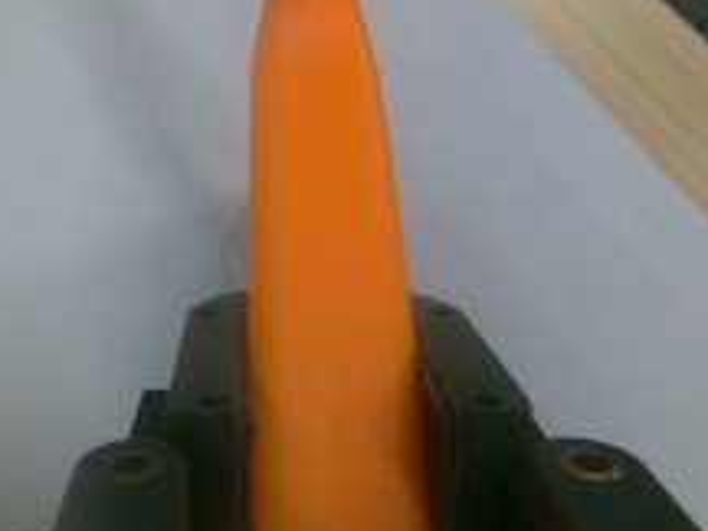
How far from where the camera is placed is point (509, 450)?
0.078 meters

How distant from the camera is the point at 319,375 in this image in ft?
0.283

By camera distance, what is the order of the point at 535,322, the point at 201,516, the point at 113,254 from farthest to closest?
the point at 535,322 > the point at 113,254 > the point at 201,516

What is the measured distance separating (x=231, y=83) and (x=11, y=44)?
2.35 inches

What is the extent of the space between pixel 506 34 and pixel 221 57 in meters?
0.097

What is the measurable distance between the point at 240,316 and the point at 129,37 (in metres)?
0.126

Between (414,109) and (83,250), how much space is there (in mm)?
106

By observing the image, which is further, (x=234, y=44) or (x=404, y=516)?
(x=234, y=44)

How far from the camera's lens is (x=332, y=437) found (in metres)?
0.083

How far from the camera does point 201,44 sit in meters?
0.204

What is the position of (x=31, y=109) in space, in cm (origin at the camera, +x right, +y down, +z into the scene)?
(-8.3, -4.0, 17.5)

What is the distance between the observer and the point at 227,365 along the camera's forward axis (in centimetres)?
8.6

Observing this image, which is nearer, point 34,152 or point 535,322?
point 34,152

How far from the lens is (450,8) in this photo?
244mm

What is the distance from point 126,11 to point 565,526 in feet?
0.615

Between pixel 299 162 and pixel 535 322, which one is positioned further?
pixel 535 322

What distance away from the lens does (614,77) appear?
28.5 centimetres

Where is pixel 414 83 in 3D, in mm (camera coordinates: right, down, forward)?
(17, -54, 221)

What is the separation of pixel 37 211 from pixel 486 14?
16.1cm

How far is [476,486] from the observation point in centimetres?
7.8

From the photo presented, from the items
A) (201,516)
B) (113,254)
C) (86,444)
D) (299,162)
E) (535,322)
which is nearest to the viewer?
(201,516)

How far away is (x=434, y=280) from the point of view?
0.187 metres

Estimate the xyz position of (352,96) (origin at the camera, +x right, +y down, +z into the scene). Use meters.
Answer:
(-0.001, -0.023, 0.100)
